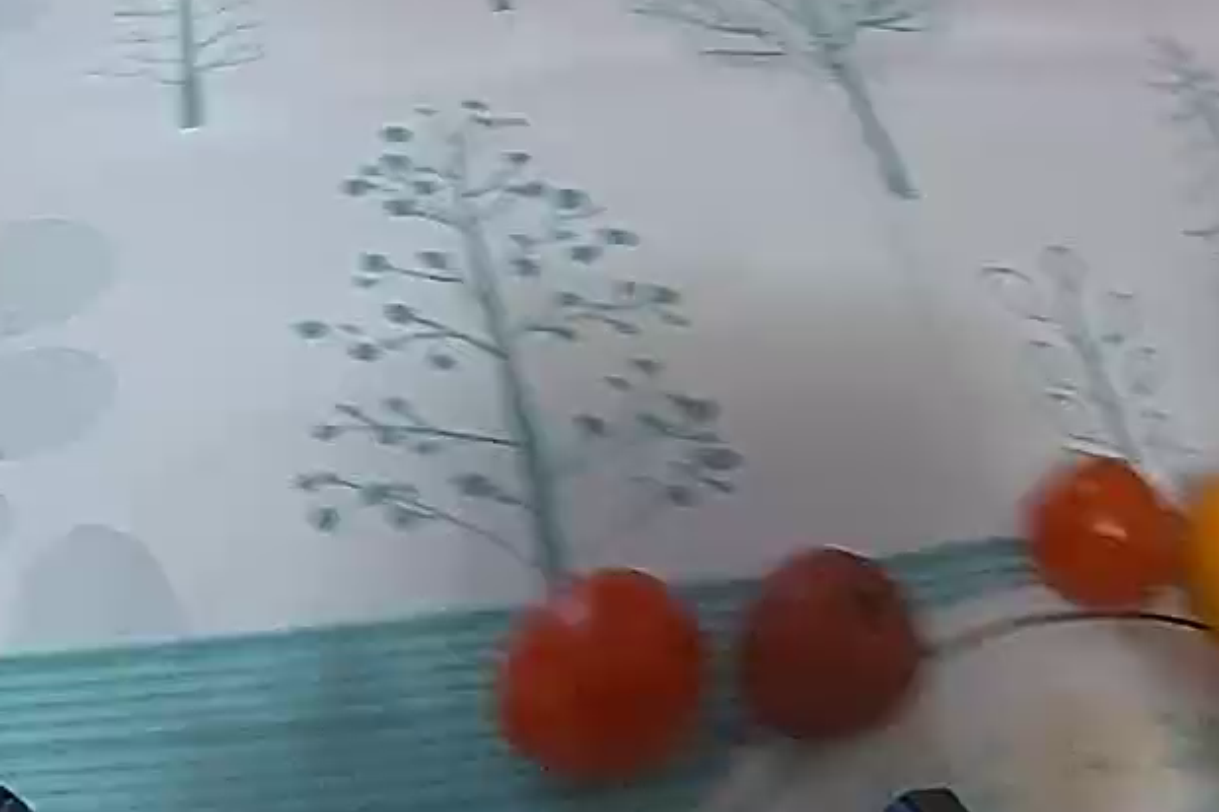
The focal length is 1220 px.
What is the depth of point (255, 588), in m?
0.224
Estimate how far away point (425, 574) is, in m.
0.224
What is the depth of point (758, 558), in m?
0.223
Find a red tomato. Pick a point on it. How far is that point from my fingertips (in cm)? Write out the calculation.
Where the fingertips would meet: at (435, 801), depth ≈ 13.1 cm
Red tomato: at (604, 675), depth ≈ 18.6 cm
Forward = object depth − fingertip depth = 18.6 − 13.1 = 5.5 cm
Right of the fingertips ≈ 2.6 cm
Down from the fingertips ≈ -0.5 cm
Straight-line distance = √(forward² + right² + down²) = √(5.5² + 2.6² + (-0.5)²) = 6.1 cm
